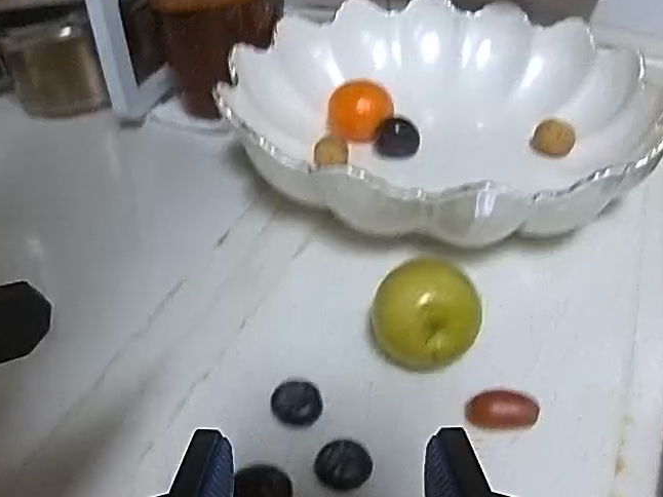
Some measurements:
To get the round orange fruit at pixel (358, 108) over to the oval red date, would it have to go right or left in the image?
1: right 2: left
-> 1
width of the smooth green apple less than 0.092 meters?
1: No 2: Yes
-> 2
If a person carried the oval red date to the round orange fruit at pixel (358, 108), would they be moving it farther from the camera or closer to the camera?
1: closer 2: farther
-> 2
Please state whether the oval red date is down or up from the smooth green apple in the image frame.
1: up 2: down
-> 2
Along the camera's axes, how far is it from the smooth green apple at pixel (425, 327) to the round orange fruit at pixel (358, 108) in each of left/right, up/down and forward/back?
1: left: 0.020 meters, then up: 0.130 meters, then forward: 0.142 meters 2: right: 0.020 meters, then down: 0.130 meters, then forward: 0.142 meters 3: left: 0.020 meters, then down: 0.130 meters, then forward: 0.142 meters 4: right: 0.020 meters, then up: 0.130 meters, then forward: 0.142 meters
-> 1
